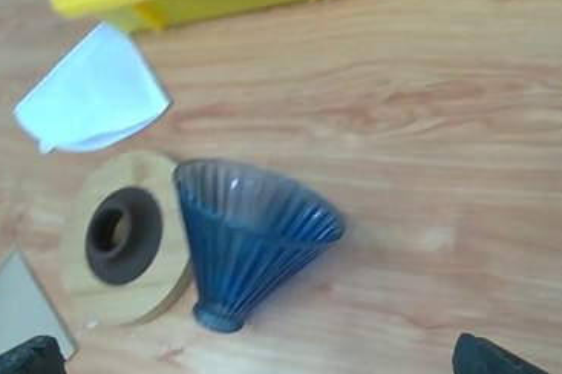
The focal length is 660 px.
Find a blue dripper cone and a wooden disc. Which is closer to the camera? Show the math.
Blue dripper cone: pixel (264, 223), depth ≈ 34.7 cm
Wooden disc: pixel (133, 302), depth ≈ 42.7 cm
Depths: 34.7 < 42.7
Closer: blue dripper cone
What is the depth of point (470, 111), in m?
0.349
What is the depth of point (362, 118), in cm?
38.1
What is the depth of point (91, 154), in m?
0.494
